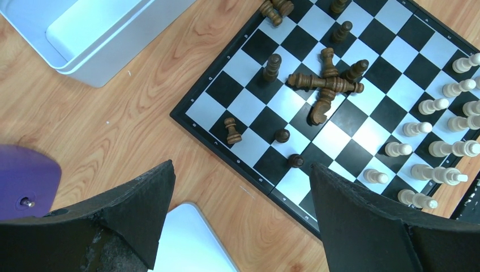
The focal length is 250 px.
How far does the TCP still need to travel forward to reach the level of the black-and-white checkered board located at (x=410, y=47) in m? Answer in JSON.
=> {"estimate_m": 0.174}
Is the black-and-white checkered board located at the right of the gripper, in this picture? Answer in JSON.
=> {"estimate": true}
